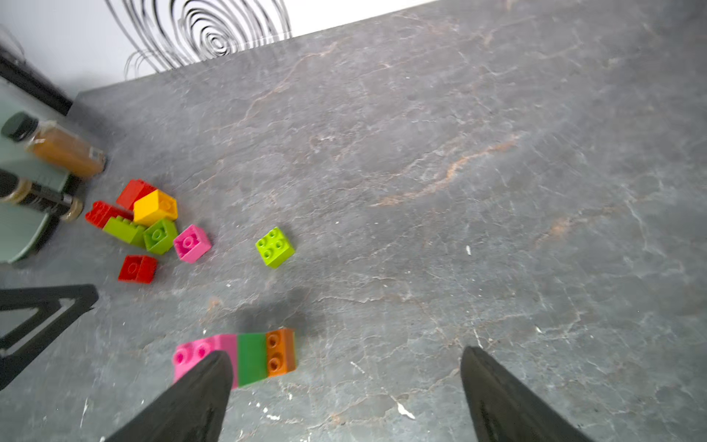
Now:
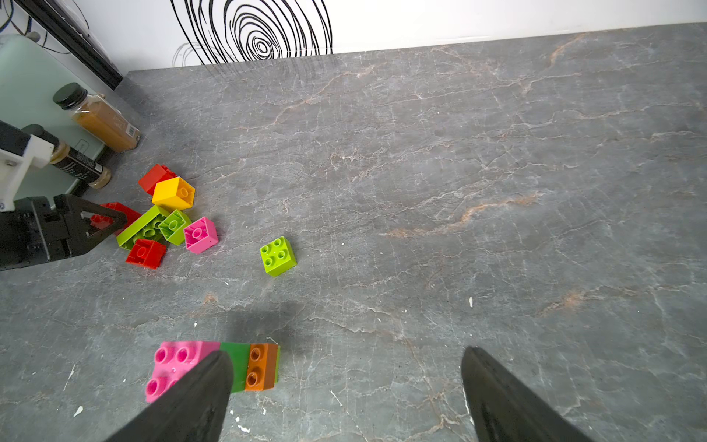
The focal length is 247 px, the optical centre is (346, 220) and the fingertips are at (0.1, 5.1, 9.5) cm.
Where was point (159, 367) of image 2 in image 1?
[180, 368]
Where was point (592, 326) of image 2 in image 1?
[580, 247]
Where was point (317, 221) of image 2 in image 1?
[308, 206]
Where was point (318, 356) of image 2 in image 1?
[333, 332]
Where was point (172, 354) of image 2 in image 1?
[191, 353]
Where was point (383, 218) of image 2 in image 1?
[372, 190]
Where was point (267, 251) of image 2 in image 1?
[264, 244]
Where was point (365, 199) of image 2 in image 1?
[352, 175]
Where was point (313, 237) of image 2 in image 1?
[306, 222]
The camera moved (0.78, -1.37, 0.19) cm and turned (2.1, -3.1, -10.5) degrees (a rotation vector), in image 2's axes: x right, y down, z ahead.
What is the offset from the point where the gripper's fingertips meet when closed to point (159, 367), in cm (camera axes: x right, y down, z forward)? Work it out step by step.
Same point in image 1: (180, 368)
Lens distortion: small
With the camera's turn undone = (180, 368) rotated by (-2.1, 3.1, 10.5) degrees = (171, 343)
Disparity in y = 343 - 367 = -24 px
Pixels from centre = 343 - 220 = 123 px
Depth = (focal length · move down - pixels from centre · move ahead) / disparity = (247 · (-1.37) - 123 · 0.19) / (-24) = (-338.39 - 23.37) / (-24) = -361.76 / (-24) = 15.1 cm
Right of the camera ≈ -11.4 cm
Down from the camera ≈ 8.4 cm
From the fingertips = (right, down, depth) - fingertips = (-11.4, 8.4, 15.1) - (0.1, 5.1, 9.5) = (-11.5, 3.3, 5.6) cm
Between the fingers? no
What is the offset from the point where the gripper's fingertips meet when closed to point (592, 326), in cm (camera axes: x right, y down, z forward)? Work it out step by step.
Same point in image 1: (580, 247)
Lens distortion: small, but non-square pixels can throw off triangulation
Depth ≈ 21.3 cm
Right of the camera ≈ 21.3 cm
Down from the camera ≈ 8.6 cm
From the fingertips = (right, down, depth) - fingertips = (21.3, 8.6, 21.3) - (0.1, 5.1, 9.5) = (21.2, 3.5, 11.8) cm
Between the fingers? no
